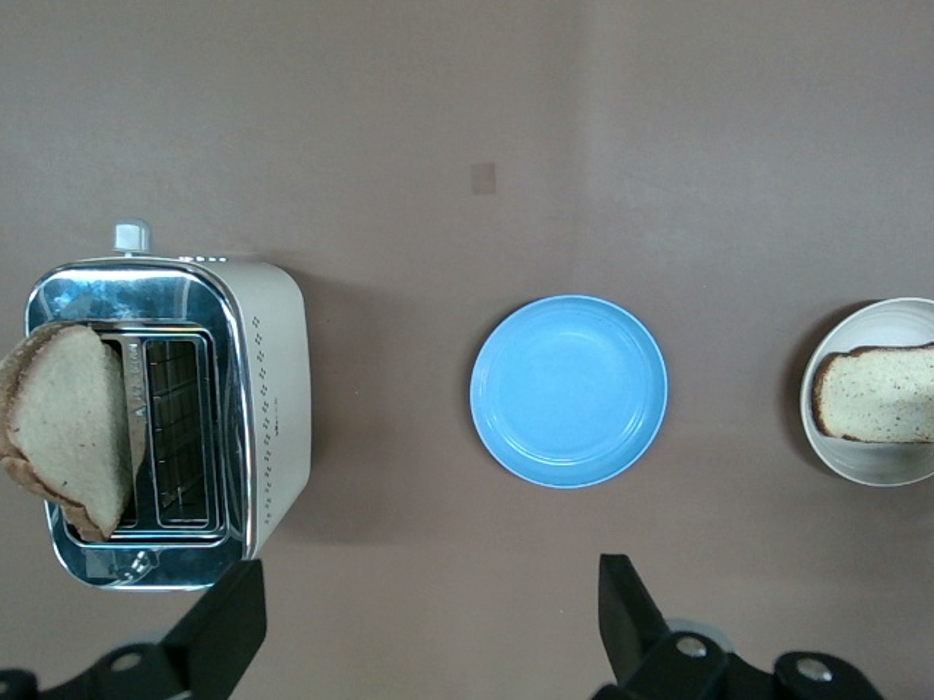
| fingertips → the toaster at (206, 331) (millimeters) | 296 |
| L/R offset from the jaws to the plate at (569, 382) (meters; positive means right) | 0.11 |
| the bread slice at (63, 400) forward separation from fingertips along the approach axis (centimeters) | 20 |
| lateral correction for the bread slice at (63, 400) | left |
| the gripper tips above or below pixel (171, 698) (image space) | above |
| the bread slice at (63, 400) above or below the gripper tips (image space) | above |
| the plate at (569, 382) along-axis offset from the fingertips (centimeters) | 42 |
